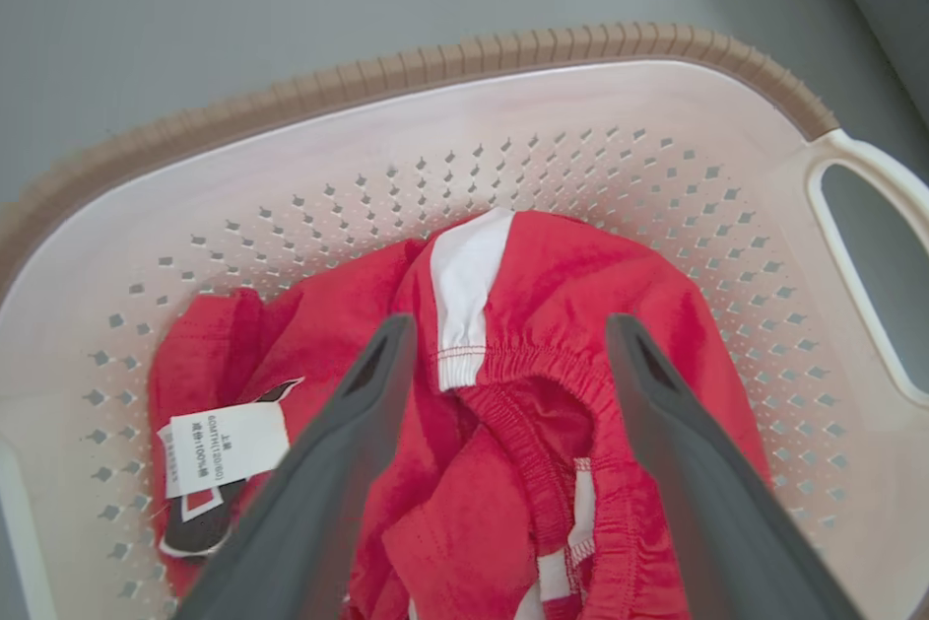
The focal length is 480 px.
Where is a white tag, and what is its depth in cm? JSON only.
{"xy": [232, 444], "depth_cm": 16.4}
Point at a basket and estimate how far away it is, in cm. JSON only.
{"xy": [638, 128], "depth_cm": 21.1}
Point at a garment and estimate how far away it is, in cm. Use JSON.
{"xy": [516, 537], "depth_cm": 19.9}
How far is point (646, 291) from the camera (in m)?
0.218
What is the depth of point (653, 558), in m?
0.186
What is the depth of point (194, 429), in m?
0.161
